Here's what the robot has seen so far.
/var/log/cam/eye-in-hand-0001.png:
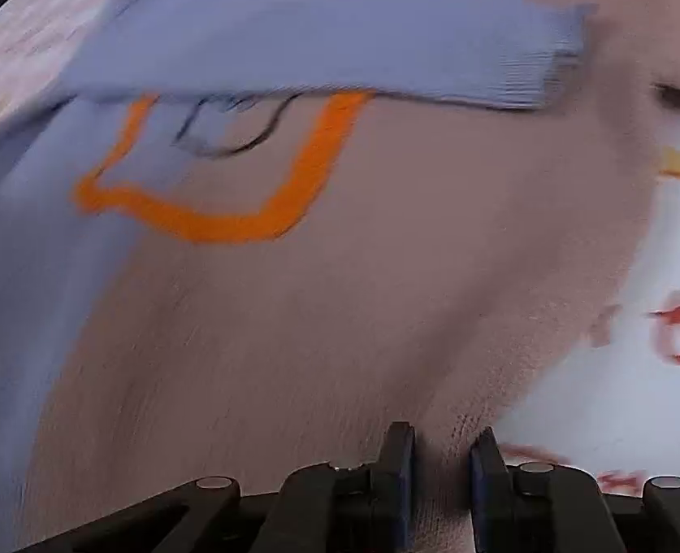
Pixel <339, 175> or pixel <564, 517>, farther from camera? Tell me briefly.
Probably pixel <339, 175>.

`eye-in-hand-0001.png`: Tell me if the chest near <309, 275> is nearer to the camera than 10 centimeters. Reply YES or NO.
NO.

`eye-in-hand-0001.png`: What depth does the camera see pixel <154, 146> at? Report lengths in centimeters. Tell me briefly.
Approximately 24.3 centimeters.

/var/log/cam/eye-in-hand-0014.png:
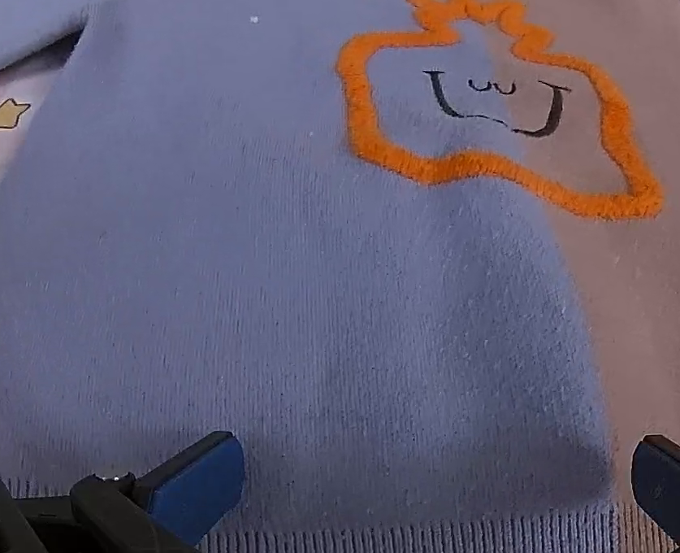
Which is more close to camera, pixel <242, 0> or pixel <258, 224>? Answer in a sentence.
Pixel <258, 224> is closest.

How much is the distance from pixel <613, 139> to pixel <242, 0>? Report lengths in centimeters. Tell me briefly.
Around 20.0 centimeters.

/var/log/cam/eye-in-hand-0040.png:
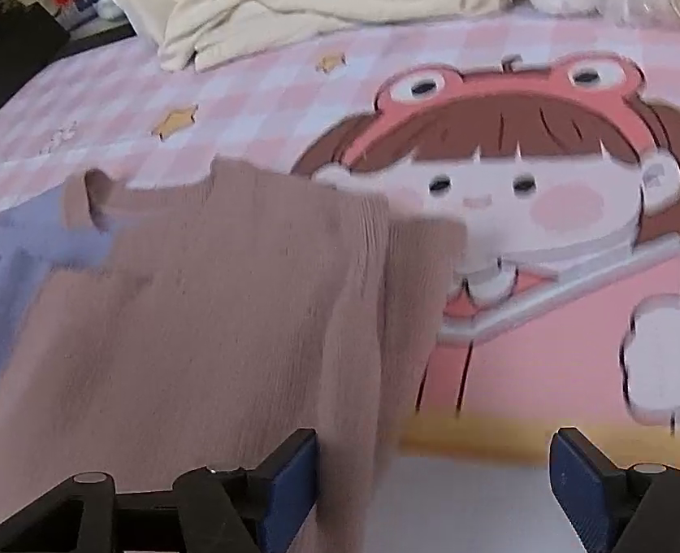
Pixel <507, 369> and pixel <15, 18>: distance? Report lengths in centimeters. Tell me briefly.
approx 70.3 centimeters

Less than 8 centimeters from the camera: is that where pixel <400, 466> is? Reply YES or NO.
NO.

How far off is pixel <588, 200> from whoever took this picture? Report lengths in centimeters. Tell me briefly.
Roughly 22.3 centimeters.

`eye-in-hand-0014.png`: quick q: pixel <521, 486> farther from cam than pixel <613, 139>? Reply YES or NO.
NO.

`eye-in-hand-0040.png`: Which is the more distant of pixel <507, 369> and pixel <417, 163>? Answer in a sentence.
The more distant is pixel <417, 163>.

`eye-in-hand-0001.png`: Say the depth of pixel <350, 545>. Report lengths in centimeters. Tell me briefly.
Around 8.8 centimeters.

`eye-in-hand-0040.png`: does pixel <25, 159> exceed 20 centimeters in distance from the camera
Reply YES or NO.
YES.

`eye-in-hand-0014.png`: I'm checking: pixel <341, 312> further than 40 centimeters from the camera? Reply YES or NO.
NO.

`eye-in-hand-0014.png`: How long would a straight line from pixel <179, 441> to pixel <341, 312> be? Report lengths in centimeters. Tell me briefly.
Estimated: 6.1 centimeters.

